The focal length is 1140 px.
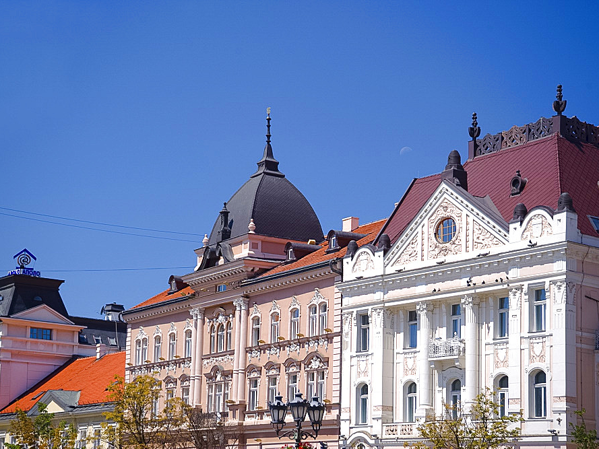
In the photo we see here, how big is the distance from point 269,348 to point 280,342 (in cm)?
106

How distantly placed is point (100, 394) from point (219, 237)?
18.7 m

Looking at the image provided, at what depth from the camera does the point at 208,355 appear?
64.9 meters

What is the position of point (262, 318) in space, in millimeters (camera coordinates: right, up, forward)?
(-1988, -5023, 61263)

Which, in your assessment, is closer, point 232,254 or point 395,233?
point 395,233

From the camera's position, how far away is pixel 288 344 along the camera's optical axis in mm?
58716

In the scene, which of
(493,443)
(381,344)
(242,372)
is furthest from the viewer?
(242,372)

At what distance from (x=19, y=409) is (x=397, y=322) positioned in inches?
1384

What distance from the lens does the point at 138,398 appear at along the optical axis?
57259 millimetres

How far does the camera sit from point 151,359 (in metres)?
71.1

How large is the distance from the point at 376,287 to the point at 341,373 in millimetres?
4781

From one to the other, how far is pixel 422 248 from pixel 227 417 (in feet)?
56.9

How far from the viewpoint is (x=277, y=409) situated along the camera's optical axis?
3674 cm

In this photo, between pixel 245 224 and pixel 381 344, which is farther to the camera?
pixel 245 224

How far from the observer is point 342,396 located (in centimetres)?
5365

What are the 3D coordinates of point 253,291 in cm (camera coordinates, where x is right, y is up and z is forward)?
(-248, -362, 6191)

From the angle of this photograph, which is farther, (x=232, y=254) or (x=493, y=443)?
(x=232, y=254)

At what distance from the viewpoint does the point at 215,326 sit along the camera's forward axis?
65014mm

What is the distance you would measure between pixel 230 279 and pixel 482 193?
18023 millimetres

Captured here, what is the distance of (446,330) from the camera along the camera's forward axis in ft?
161

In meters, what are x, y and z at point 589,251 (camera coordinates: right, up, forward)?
(11.33, -1.05, 44.72)

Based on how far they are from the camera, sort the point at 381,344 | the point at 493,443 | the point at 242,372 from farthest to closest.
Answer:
the point at 242,372, the point at 381,344, the point at 493,443

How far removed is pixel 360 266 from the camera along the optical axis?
177ft
